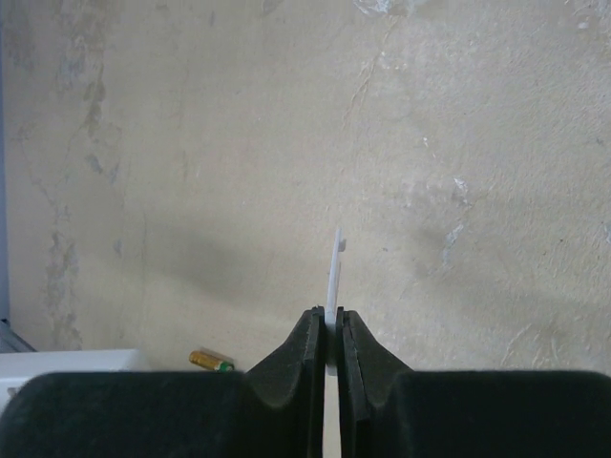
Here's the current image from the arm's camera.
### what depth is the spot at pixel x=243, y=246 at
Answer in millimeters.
About 296mm.

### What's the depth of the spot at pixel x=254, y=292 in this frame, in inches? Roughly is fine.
It's roughly 11in from the lens.

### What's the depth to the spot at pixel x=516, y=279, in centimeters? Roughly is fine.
18cm from the camera.

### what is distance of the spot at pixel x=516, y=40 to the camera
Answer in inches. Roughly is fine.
It's 7in away.

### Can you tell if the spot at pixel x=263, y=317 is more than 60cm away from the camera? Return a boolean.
false

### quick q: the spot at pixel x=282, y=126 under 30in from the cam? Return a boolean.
true

